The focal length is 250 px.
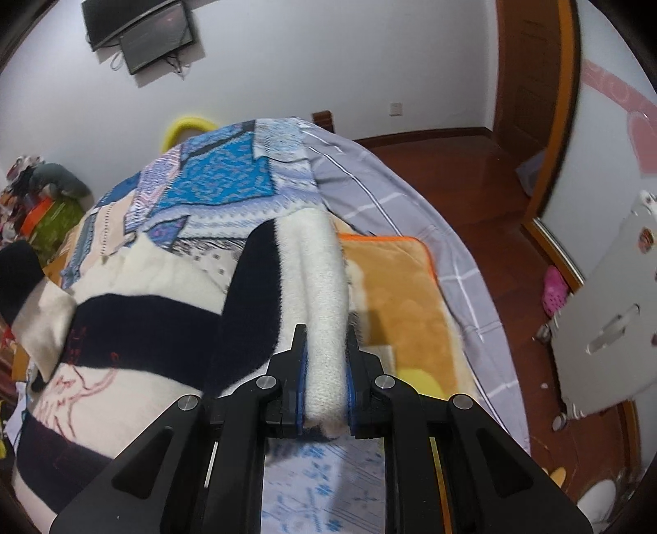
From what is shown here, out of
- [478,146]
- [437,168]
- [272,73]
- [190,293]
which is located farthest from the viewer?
[478,146]

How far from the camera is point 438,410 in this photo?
6.5 centimetres

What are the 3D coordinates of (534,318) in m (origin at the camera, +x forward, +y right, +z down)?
(0.667, 0.773, 0.164)

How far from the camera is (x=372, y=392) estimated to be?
0.242ft

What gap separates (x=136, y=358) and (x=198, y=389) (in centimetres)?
7.6

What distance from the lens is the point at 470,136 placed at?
1.526 metres

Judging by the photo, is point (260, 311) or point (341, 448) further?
point (341, 448)

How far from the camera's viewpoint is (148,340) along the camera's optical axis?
0.200m

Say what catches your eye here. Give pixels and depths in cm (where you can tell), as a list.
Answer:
- orange blanket (394, 296): 27.6 cm
- white panel (608, 321)

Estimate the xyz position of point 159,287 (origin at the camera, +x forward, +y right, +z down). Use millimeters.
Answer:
(248, -185, 16)

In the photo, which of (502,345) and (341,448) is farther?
(502,345)

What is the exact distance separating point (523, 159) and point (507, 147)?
18.5 cm

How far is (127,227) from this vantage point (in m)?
0.499

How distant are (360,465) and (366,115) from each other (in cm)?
167.3

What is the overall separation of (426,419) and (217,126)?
1557mm

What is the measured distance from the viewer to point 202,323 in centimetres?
22.9

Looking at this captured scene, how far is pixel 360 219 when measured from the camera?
0.391 metres

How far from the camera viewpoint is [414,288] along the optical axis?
0.282 meters
